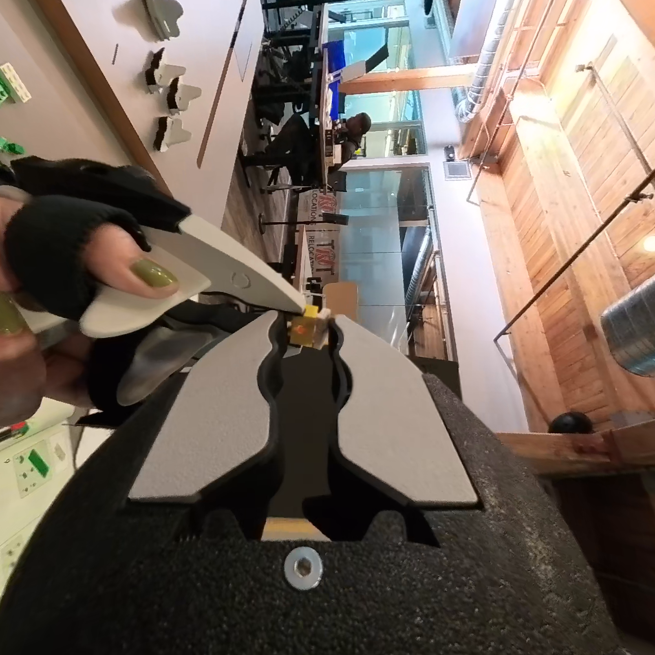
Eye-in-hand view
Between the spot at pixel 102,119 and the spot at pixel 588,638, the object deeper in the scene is the spot at pixel 102,119.
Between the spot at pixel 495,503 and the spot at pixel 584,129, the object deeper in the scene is the spot at pixel 584,129.
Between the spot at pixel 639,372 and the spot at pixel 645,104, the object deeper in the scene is the spot at pixel 645,104.
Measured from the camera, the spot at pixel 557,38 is 4.1 metres away.
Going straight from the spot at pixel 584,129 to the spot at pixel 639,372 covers 2.9 metres.
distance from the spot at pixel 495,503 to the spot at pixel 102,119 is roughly 0.7 metres
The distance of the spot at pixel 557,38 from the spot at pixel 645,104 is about 1.9 metres.
